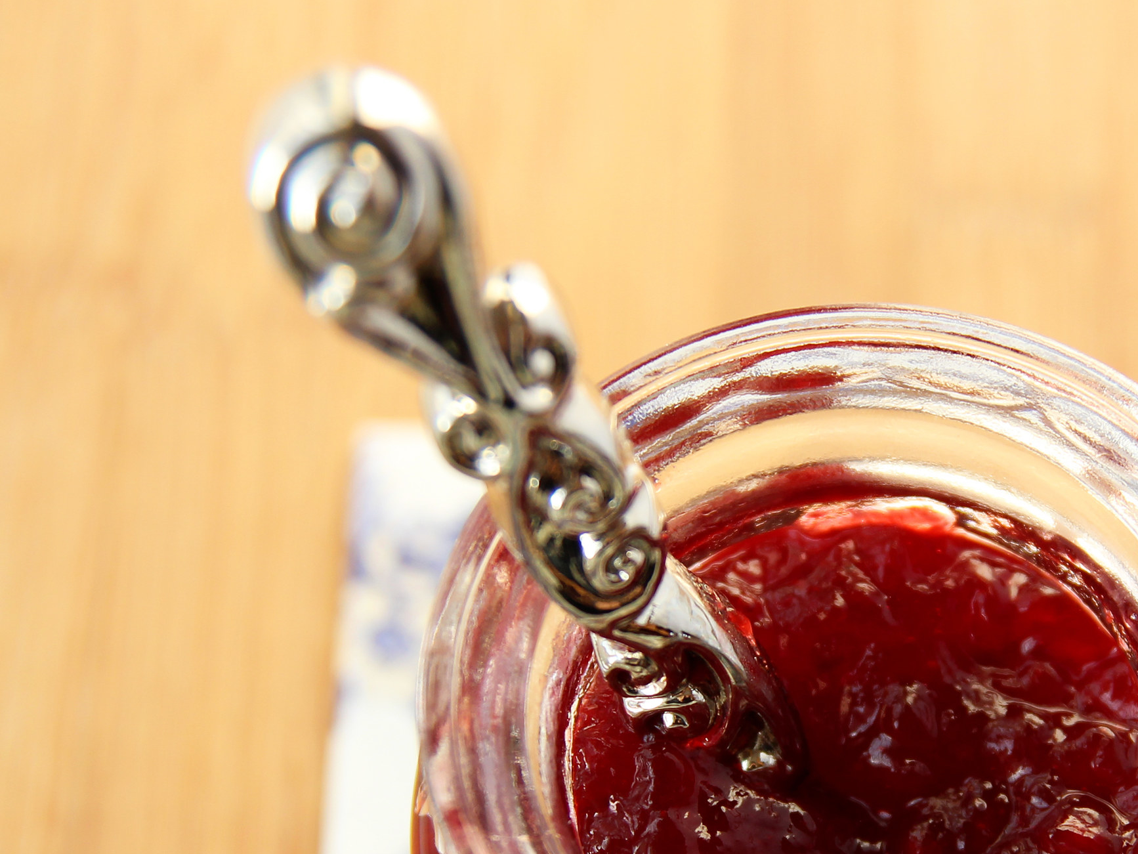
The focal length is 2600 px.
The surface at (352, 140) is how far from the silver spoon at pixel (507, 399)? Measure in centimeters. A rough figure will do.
2 centimetres
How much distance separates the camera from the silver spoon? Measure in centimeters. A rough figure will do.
17 centimetres
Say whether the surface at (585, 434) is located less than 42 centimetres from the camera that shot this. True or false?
true
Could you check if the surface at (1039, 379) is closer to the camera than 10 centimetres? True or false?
false
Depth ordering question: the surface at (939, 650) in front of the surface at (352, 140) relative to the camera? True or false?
false
